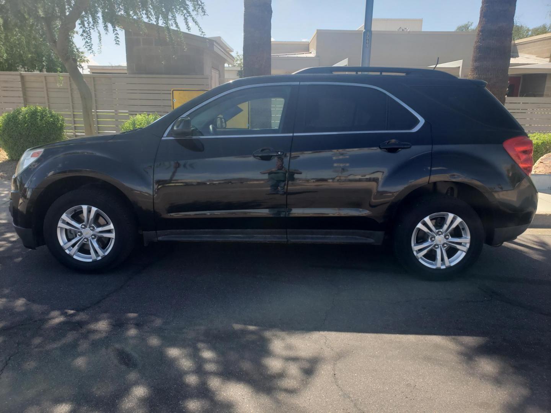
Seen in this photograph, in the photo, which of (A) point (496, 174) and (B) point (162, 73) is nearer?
(A) point (496, 174)

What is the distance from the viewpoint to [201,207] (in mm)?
4367

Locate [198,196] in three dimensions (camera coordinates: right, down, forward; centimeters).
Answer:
(-74, -10, 433)

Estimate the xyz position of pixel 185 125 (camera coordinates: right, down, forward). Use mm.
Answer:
(-849, -763, 4246)

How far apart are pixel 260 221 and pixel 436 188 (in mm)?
1785

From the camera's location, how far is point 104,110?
13.7m

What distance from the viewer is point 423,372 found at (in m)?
2.99

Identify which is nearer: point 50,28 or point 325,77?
point 325,77

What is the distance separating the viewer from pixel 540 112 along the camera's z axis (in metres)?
14.2

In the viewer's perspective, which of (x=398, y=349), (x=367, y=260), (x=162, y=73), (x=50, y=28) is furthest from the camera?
(x=162, y=73)

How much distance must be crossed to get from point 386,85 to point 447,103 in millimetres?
621

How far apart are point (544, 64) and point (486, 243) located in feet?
48.7

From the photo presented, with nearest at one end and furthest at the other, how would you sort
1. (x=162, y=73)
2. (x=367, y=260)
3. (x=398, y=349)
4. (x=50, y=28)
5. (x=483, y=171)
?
1. (x=398, y=349)
2. (x=483, y=171)
3. (x=367, y=260)
4. (x=50, y=28)
5. (x=162, y=73)

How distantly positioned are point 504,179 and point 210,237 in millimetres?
2880

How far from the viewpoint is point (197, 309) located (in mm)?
3846

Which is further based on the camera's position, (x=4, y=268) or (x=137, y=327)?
(x=4, y=268)

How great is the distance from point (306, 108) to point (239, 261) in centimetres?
180

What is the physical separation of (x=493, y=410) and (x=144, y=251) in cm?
391

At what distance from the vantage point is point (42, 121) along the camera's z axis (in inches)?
417

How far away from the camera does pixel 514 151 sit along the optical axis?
4.28 metres

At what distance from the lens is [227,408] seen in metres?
2.61

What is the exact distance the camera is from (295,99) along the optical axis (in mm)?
4418

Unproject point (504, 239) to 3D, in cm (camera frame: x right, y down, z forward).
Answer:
(226, 33, 445)
